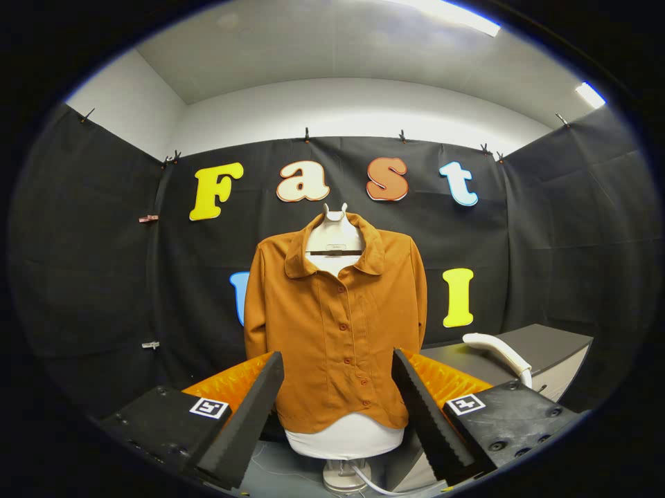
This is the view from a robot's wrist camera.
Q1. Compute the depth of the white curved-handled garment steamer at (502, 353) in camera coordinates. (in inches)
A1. Its depth is about 14.7 in.

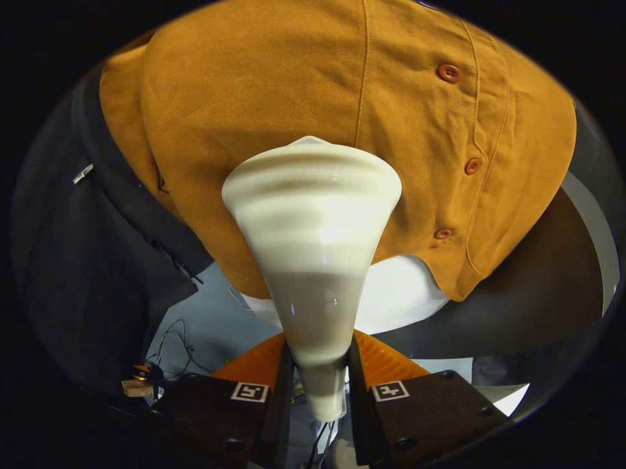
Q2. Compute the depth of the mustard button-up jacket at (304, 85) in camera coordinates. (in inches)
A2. Its depth is about 3.8 in.

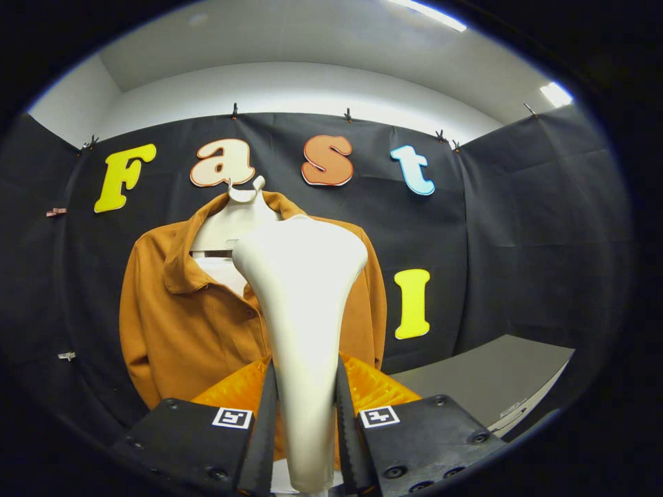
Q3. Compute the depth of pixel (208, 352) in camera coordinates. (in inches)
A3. Its depth is about 10.0 in.

